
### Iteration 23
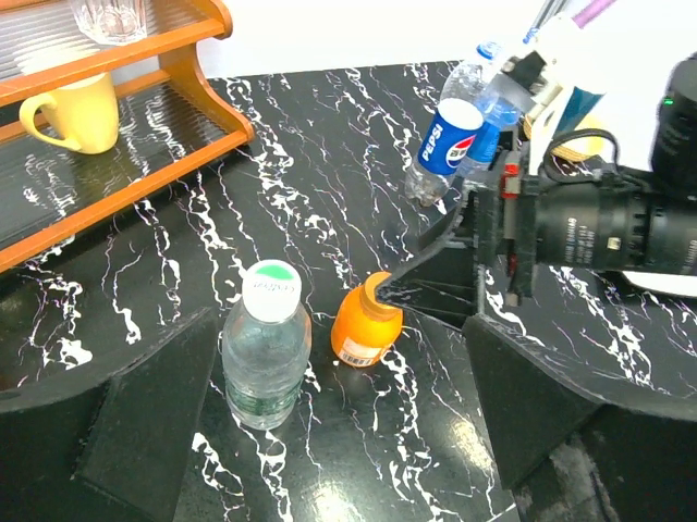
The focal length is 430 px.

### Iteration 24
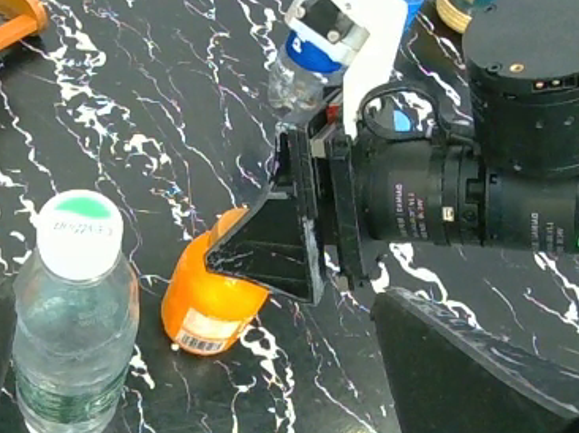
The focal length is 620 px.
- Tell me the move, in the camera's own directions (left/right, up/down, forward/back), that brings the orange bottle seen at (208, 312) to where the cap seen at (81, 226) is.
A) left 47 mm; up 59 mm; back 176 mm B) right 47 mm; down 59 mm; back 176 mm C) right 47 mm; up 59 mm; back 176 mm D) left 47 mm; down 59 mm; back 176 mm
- A)
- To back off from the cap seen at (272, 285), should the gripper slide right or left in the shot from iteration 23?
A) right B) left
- A)
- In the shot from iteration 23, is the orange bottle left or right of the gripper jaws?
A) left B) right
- B)
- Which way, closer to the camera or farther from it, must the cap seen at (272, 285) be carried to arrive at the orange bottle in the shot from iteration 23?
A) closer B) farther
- B)
